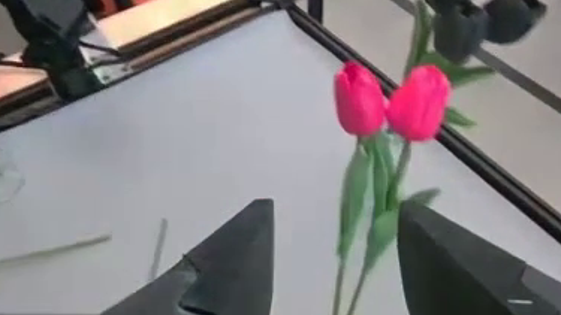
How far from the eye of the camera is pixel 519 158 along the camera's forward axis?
1.69 metres

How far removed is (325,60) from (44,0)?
397 mm

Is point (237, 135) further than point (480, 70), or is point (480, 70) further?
point (237, 135)

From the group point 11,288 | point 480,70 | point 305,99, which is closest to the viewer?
point 480,70

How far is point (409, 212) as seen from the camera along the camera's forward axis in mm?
100

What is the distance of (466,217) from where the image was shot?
572mm

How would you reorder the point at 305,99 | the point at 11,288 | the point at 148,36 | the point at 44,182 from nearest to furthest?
1. the point at 11,288
2. the point at 44,182
3. the point at 305,99
4. the point at 148,36

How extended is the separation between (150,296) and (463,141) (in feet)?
2.06

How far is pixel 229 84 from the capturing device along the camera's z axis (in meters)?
0.73

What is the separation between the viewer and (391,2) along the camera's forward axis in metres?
2.26

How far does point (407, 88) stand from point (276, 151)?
0.37 metres

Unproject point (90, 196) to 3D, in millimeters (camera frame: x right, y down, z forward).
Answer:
(-238, 48, 615)

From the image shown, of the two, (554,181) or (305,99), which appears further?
(554,181)

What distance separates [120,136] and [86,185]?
0.08 m

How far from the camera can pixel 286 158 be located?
637 mm

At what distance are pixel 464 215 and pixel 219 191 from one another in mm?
299

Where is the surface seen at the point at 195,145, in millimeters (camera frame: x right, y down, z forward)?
(-115, -17, 657)

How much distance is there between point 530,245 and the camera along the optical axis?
0.55m

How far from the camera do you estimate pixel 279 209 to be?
592mm

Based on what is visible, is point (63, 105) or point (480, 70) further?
point (63, 105)

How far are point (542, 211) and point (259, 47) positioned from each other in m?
0.47

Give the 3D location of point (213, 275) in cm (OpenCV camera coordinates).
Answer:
(-0.9, 1.7, 7.0)

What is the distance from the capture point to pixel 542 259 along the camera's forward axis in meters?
0.54
